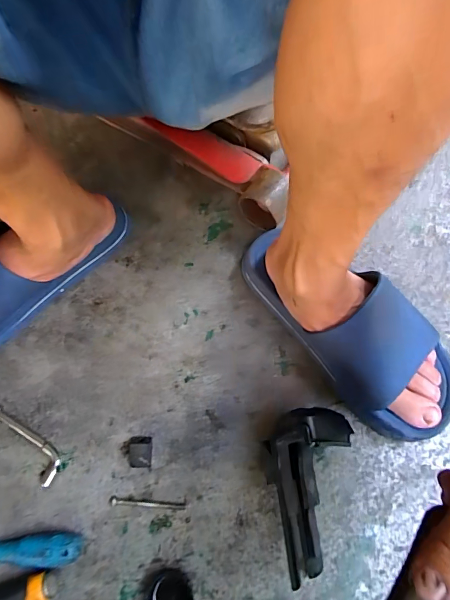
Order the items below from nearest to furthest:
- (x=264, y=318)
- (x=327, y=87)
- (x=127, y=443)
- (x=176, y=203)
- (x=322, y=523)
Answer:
(x=327, y=87) → (x=322, y=523) → (x=127, y=443) → (x=264, y=318) → (x=176, y=203)

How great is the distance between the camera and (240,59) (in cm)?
25.2

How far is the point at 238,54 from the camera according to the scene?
0.249 m

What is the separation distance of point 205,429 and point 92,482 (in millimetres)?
131

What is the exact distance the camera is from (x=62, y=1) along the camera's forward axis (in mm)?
266

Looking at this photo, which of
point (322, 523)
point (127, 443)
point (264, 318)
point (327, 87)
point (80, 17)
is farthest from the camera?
point (264, 318)

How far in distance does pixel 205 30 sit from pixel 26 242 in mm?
266

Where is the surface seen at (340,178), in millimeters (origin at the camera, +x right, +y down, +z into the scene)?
(73, -77, 242)

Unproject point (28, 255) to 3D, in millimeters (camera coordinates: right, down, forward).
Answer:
(-214, -49, 414)

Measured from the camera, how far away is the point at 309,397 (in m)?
0.421

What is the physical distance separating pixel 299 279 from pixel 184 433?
21.0cm

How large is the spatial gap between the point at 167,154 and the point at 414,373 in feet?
1.413

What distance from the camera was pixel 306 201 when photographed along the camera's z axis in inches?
10.95

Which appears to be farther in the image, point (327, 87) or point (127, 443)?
point (127, 443)

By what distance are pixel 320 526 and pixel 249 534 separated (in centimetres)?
7.0

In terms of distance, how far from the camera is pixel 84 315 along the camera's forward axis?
18.90 inches

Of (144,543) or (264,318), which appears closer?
(144,543)

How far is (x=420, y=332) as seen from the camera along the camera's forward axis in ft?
1.287

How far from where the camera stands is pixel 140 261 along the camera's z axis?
50.3 cm

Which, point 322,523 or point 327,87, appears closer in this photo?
point 327,87

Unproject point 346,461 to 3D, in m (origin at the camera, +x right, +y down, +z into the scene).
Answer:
(0.126, 0.167, 0.395)

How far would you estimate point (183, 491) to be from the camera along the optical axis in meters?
0.395

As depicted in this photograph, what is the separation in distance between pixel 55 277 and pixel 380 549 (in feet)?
1.475
